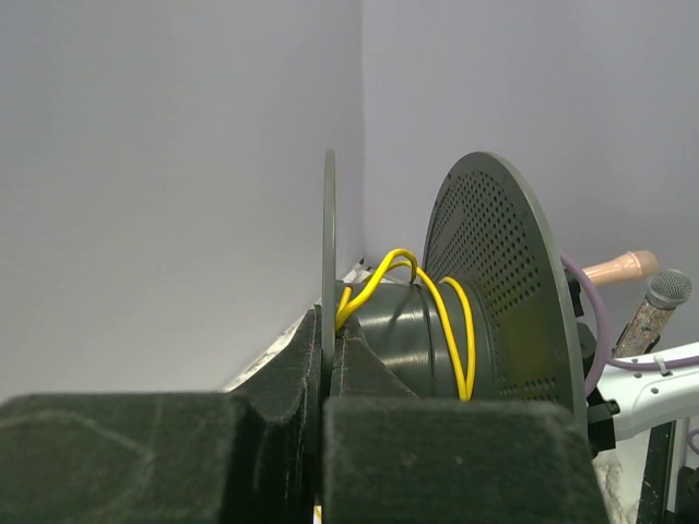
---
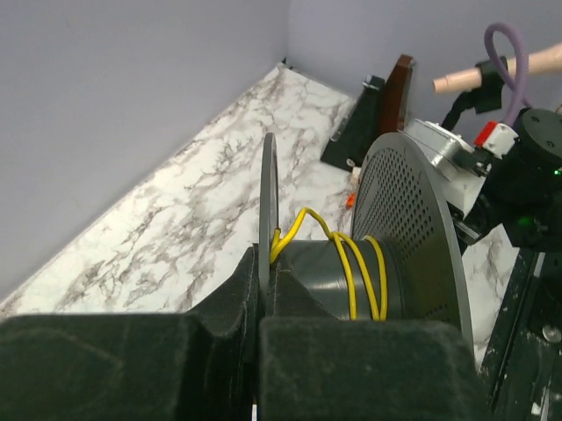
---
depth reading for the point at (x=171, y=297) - 58.9cm
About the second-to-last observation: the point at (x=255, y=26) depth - 62.2cm
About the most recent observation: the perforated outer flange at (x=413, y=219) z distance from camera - 14.6cm
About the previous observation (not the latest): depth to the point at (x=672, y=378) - 37.9cm
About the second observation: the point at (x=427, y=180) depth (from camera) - 13.1cm
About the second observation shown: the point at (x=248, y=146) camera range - 78.2cm
